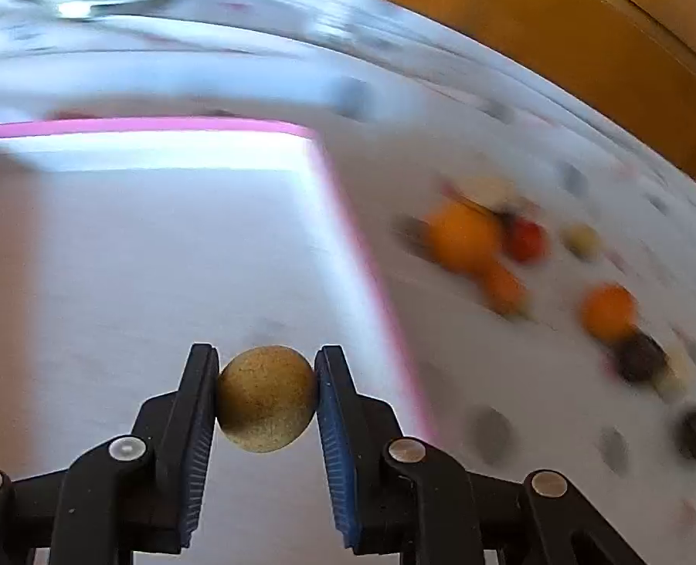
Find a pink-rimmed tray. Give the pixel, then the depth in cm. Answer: (348,229), 22 centimetres
